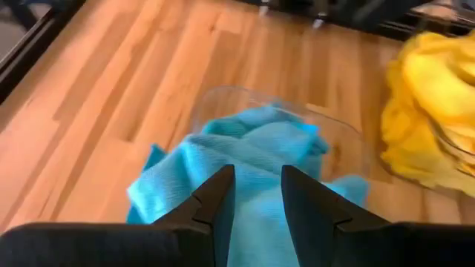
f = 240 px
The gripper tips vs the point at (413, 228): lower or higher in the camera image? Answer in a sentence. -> In the camera image, the gripper tips appear higher than the point at (413, 228).
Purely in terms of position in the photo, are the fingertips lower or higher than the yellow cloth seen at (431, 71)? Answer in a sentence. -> The fingertips are lower in the photo.
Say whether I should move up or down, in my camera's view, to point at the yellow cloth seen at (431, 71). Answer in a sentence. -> In the wrist camera image, pointing straight at the yellow cloth requires the gripper to move up.
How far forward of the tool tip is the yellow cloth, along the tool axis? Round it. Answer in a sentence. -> To be level with the yellow cloth, the gripper must still advance 0.18 meters.
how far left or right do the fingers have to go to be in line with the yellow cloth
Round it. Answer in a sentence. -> The lateral offset of the yellow cloth from the gripper fingertips is 0.20 meters to the right.
